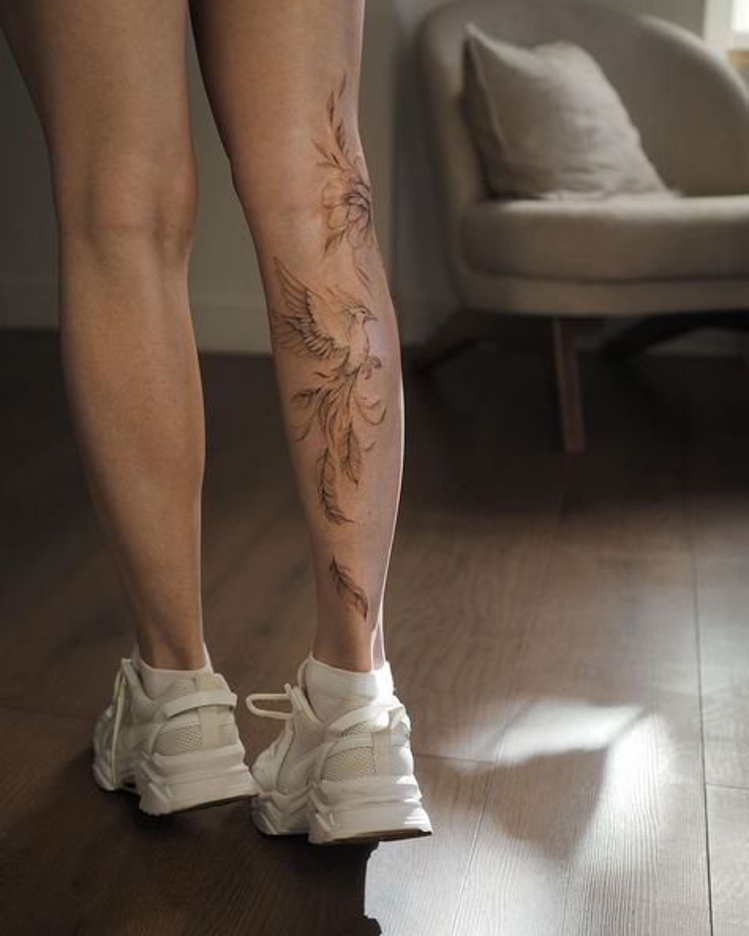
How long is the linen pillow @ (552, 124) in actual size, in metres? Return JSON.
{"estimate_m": 0.45}
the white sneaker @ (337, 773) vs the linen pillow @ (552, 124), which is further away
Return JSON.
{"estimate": "linen pillow"}
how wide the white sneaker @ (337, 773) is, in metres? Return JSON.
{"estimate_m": 0.12}
